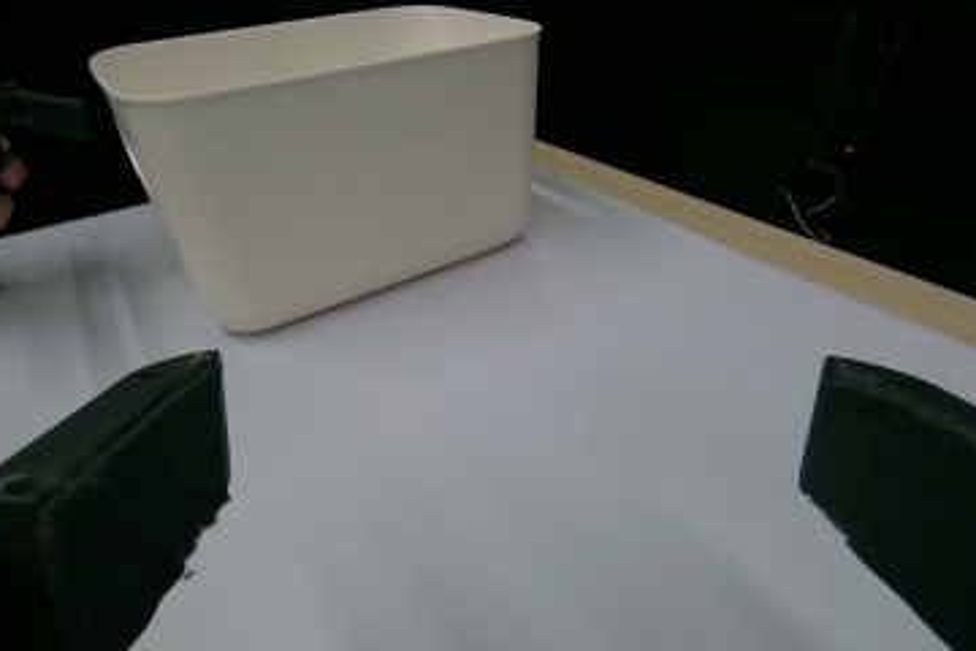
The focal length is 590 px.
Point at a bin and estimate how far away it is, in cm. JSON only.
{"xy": [329, 164], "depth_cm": 32.9}
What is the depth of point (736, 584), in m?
0.22
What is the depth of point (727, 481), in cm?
25.7
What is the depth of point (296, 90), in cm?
29.9
